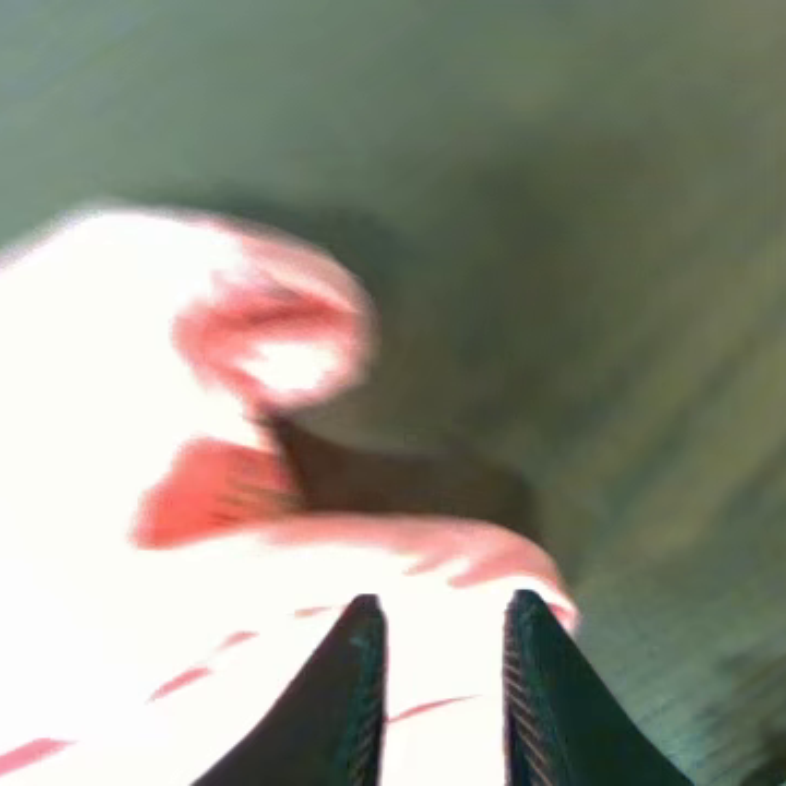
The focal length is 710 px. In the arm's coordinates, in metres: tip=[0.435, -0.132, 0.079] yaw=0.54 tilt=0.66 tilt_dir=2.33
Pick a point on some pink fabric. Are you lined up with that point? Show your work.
Pink fabric: at (55, 590)
Going straight down, the gripper lands at: (505, 598)
Offset right in the image ≈ -0.128 m
Offset up in the image ≈ 0.000 m
Image right, in the arm's axes = (cos(yaw), sin(yaw)) = (cos(0.54), sin(0.54)) = (0.858, 0.514)
Image up, in the arm's axes = (-sin(yaw), cos(yaw)) = (-0.514, 0.858)
Move = offset right × image right + offset up × image up = -0.128 × (0.858, 0.514) + 0.000 × (-0.514, 0.858) = (-0.110, -0.066) m
Goal = tip + move = (0.435, -0.132) + (-0.110, -0.066) = (0.325, -0.198) m
Distance to move = √((-0.110)² + (-0.066)²) = 0.128 m
Lined up (within 0.02 m)? 0.128 ≥ 0.02, so no
